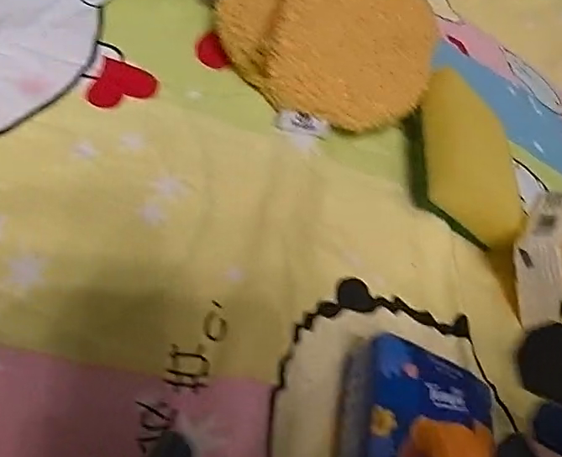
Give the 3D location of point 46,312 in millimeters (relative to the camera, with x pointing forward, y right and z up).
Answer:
(143, -71, -23)

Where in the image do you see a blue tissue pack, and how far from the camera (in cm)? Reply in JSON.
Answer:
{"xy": [416, 449], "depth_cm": 13.7}

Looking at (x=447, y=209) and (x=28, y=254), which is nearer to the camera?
(x=28, y=254)

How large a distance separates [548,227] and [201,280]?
0.583 ft

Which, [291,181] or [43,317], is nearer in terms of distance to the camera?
[43,317]

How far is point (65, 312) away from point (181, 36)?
166 mm

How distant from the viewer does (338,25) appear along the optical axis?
0.25m

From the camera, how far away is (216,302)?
172 millimetres

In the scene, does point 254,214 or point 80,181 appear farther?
point 254,214

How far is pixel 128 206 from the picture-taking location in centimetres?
18.1

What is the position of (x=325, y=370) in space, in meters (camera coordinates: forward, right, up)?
(0.175, 0.015, -0.049)

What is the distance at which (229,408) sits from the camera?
15.0 centimetres

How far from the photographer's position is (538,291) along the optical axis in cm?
23.7

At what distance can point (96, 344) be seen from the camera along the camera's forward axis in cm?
14.5

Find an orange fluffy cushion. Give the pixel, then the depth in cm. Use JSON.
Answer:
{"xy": [324, 28], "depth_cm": 24.6}

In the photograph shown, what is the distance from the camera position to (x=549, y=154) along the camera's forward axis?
16.59 inches

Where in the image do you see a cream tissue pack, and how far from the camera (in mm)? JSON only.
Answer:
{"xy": [546, 255], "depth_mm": 227}

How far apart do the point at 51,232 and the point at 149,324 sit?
0.05 m

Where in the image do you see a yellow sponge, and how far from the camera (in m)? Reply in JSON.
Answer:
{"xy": [470, 163], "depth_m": 0.248}

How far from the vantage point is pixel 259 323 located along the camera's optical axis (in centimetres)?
17.4

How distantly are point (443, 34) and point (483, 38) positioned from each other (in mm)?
97
